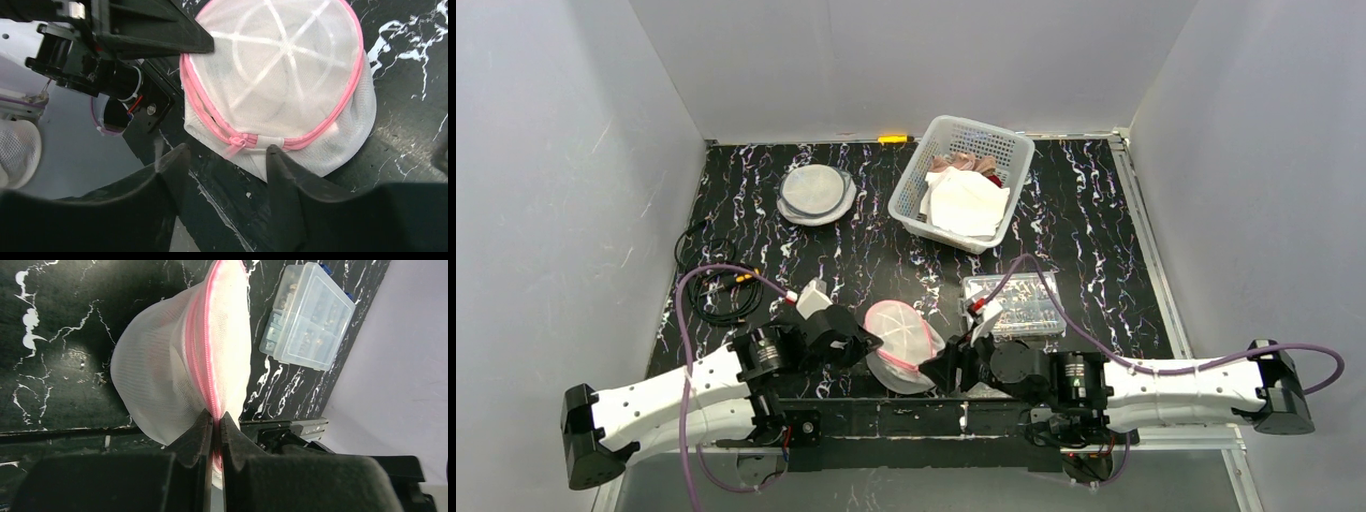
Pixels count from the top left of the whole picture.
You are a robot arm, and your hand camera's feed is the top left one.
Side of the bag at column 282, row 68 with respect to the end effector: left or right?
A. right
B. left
A
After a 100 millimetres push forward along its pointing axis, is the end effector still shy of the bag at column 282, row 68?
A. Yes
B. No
B
